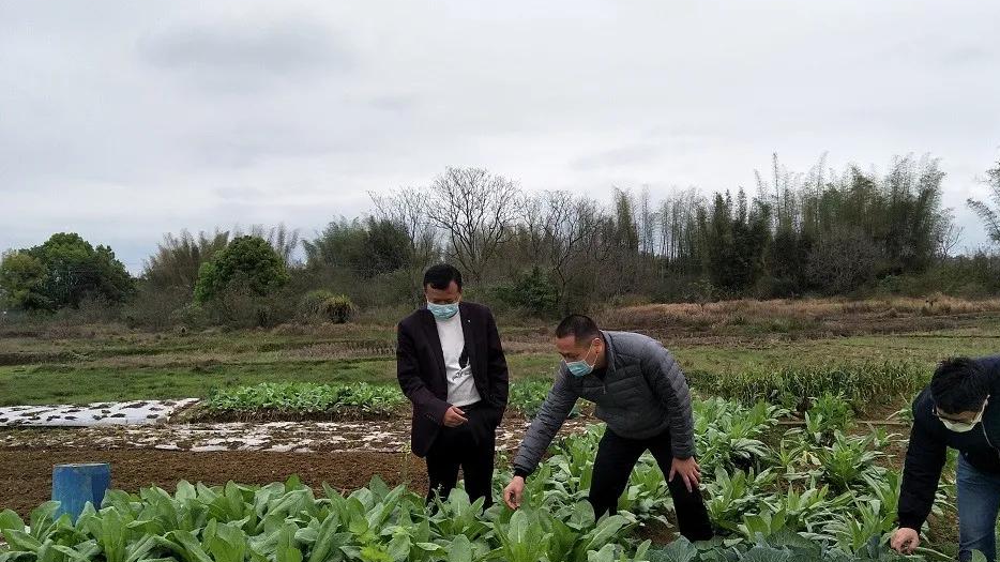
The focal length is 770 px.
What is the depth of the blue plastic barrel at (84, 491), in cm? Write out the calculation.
Opposite edges: (51, 486), (110, 486)
True span ≈ 28.7 cm
Span in pixels = 110 − 51 = 59 px
Depth = focal length × true span ÷ span in pixels = 770 × 28.7 ÷ 59 = 374.6 cm
